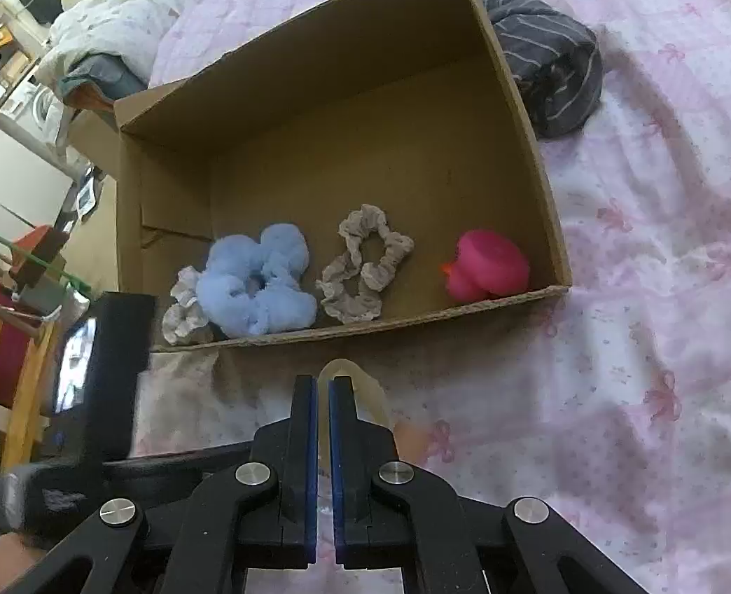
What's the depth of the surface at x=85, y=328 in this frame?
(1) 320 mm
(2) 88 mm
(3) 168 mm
(3) 168 mm
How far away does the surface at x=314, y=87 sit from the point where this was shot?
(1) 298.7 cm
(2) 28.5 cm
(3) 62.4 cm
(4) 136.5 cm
(2) 28.5 cm
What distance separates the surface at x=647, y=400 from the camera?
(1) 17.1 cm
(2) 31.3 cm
(1) 17.1 cm
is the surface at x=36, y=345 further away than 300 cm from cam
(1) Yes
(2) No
(2) No
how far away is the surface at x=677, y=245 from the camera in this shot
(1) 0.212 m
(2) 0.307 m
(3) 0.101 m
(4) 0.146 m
(1) 0.212 m
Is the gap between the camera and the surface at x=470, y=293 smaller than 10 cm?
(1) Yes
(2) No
(2) No
